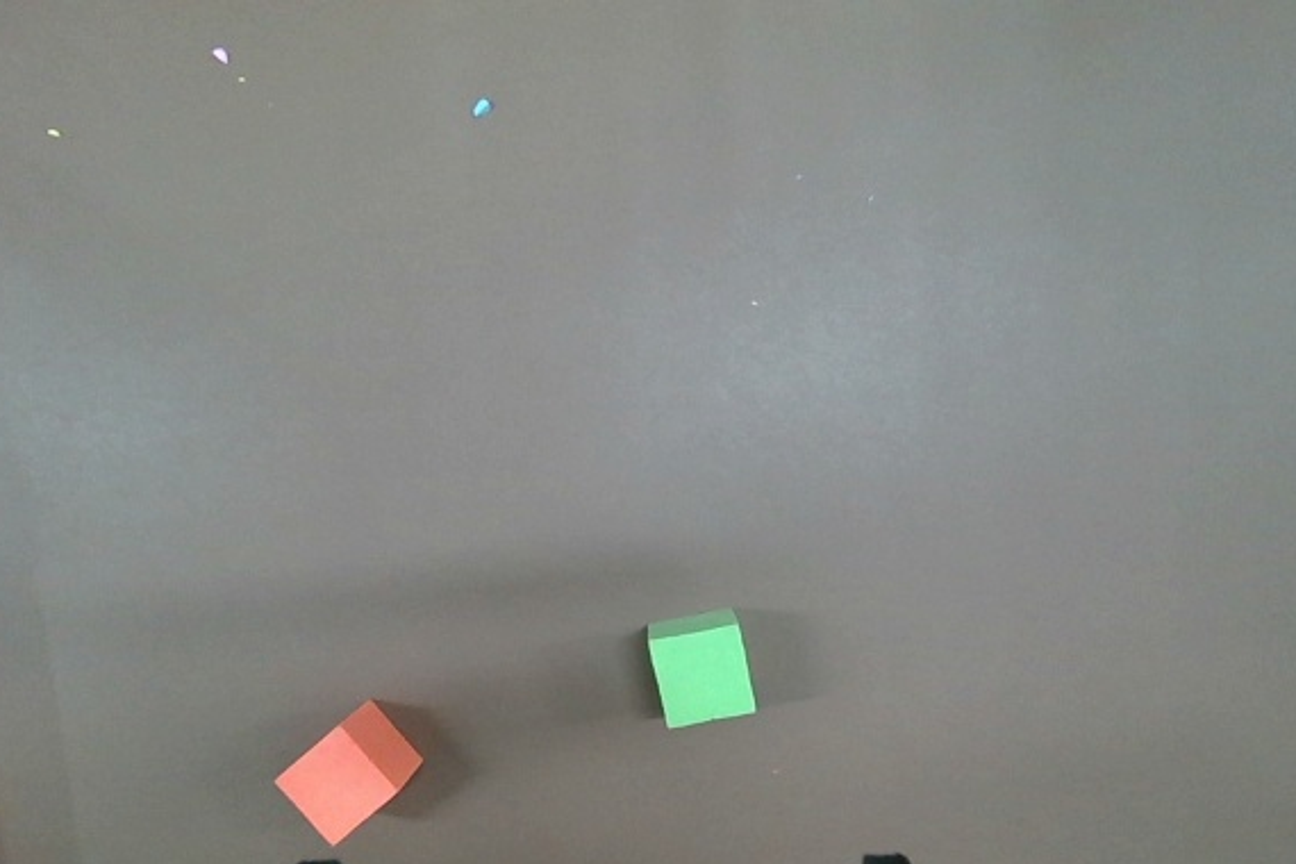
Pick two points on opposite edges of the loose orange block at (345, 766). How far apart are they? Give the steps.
Real size ≈ 6.0 cm
Opposite edges: (323, 740), (382, 809)
Size in the image = √((382 − 323)² + (809 − 740)²) = 91 px
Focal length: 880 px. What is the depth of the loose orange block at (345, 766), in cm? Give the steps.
Depth = focal length × real size / size in the image = 880 × 6.0 / 91 = 58.0 cm
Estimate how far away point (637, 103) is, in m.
0.576
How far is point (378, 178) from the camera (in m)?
0.586
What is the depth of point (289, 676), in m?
0.630
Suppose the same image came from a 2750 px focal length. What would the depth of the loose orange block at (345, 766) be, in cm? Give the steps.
Depth = focal length × real size / size in the image = 2750 × 6.0 / 91 = 181.3 cm
